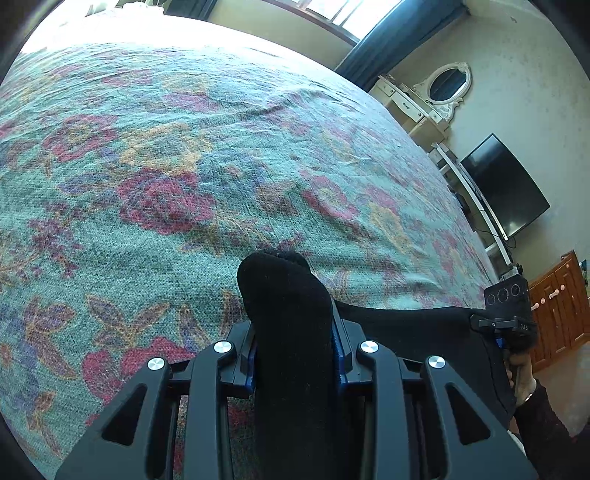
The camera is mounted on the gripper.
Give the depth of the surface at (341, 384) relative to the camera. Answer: 63 mm
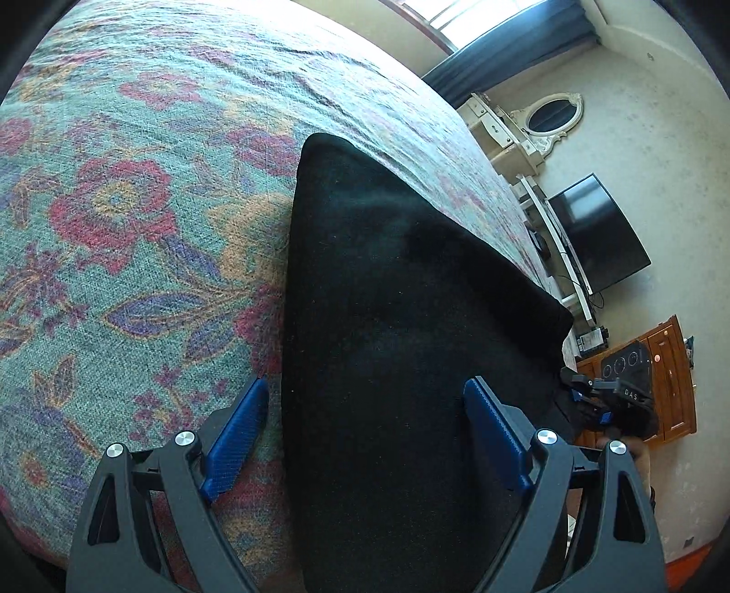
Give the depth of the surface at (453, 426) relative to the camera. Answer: 115 mm
